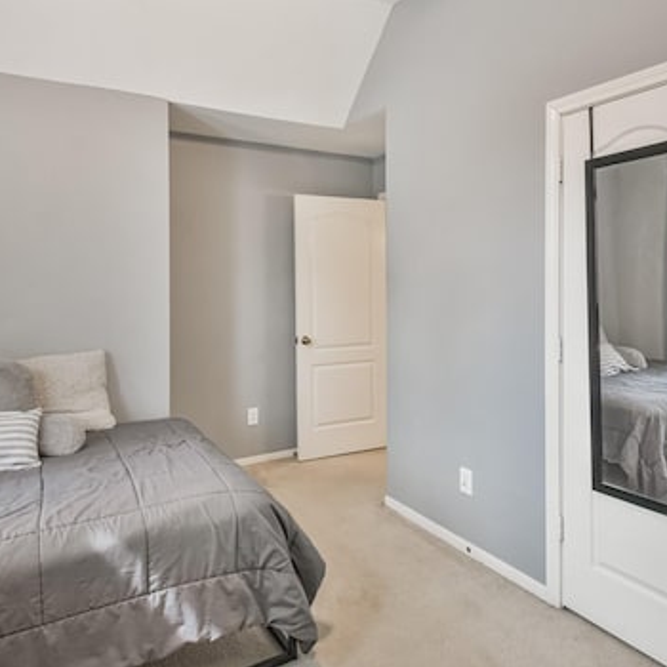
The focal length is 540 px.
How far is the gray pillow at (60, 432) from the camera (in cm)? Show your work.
Edge pixels: (38, 436), (86, 436)
Physical size ≈ 20.5 cm
Size in the image = 86 − 38 = 48 px
Distance from the camera = focal length × physical size / size in the image = 540 × 20.5 / 48 = 230.6 cm
